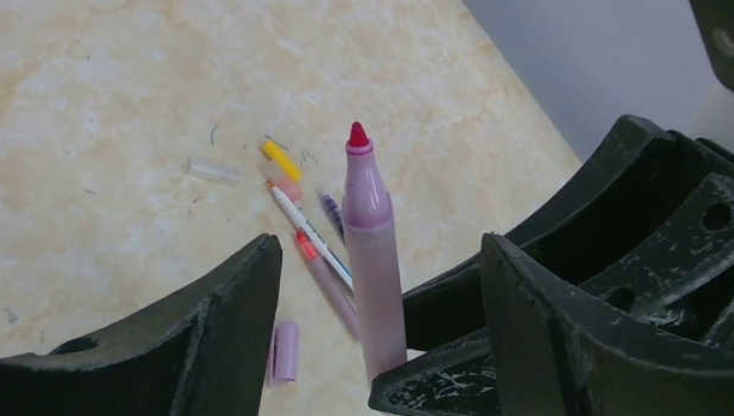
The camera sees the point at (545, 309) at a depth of 9.2 centimetres.
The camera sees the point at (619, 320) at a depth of 8.8 centimetres.
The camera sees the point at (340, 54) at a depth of 53.0 centimetres.
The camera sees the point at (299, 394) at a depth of 38.6 centimetres.
